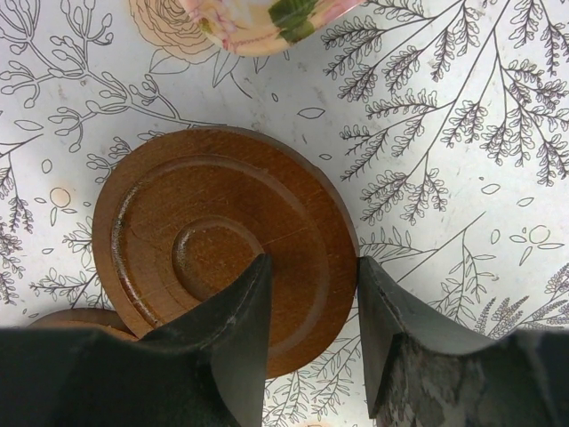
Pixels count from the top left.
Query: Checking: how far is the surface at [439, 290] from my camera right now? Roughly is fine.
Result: around 0.16 m
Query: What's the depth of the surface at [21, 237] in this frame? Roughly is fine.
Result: around 0.18 m
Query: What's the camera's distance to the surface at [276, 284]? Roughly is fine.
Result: around 0.16 m
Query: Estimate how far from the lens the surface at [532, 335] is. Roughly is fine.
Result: around 0.03 m
